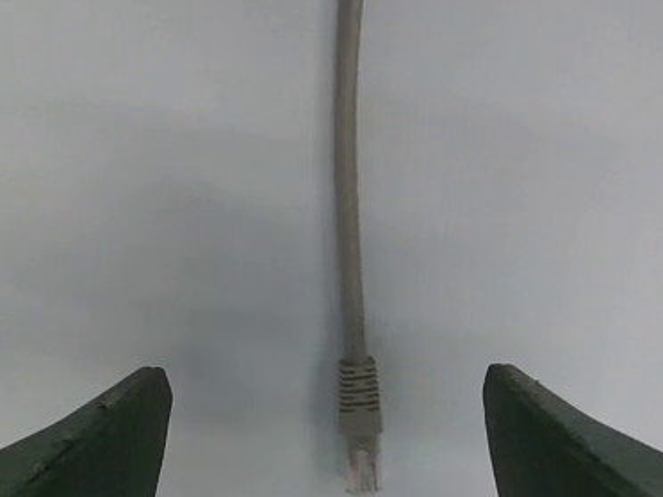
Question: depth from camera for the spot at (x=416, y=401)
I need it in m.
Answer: It's about 0.211 metres away.

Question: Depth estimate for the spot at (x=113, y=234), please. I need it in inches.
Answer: Somewhere near 8.4 inches.

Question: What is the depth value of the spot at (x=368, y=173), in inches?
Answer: 7.9 inches, roughly.

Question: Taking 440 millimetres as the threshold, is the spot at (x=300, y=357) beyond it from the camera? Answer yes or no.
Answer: no

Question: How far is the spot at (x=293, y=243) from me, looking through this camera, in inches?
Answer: I'd say 8.1 inches.

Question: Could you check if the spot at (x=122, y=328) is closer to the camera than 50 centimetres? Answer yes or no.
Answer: yes

